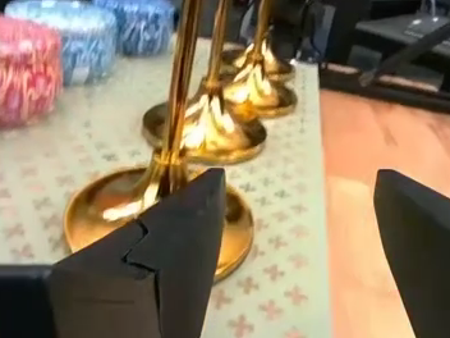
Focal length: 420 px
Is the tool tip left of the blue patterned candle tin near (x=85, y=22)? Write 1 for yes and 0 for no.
0
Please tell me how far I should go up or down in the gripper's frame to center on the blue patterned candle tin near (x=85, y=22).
Shift 2.2 centimeters up.
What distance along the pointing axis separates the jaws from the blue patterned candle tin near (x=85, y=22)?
15.9 centimeters more.
